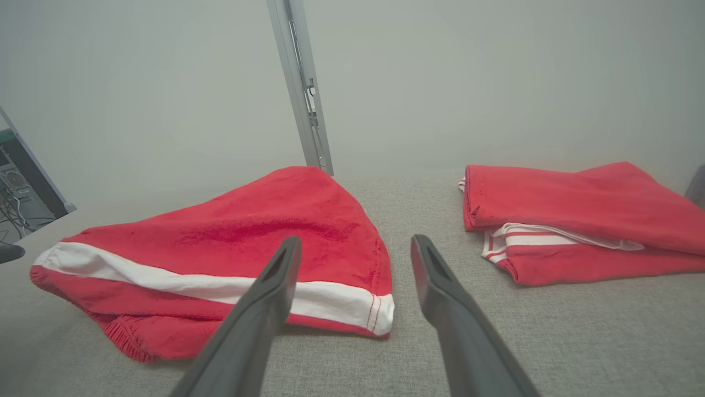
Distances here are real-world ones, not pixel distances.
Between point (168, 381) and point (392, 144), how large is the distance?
66.8cm

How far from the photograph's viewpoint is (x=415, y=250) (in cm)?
9.8

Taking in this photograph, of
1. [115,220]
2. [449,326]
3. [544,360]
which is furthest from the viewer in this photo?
[115,220]

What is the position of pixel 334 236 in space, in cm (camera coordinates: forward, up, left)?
(23.8, -1.5, 1.7)

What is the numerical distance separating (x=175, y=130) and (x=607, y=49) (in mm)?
1075

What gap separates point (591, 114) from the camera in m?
0.611

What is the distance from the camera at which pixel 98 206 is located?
53.0 centimetres

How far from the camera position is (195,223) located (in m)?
0.246

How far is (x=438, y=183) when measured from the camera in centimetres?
40.0

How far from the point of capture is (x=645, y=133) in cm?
61.0

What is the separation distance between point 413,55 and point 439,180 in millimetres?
369

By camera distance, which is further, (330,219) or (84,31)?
(84,31)

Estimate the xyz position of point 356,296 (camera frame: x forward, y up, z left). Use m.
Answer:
(0.191, -0.054, -0.003)

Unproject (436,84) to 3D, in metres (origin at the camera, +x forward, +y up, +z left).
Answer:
(0.633, 0.319, -0.196)

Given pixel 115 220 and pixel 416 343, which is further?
pixel 115 220

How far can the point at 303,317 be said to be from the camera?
0.195 m

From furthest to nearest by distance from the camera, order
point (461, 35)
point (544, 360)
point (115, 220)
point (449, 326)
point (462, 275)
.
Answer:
point (461, 35) → point (115, 220) → point (462, 275) → point (544, 360) → point (449, 326)

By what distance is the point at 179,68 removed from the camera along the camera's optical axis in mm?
678

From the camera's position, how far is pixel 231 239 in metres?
0.240

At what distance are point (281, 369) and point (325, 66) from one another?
664mm

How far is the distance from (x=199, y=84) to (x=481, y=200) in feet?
2.456

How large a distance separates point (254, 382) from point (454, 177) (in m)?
0.410

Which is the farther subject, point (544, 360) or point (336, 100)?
point (336, 100)
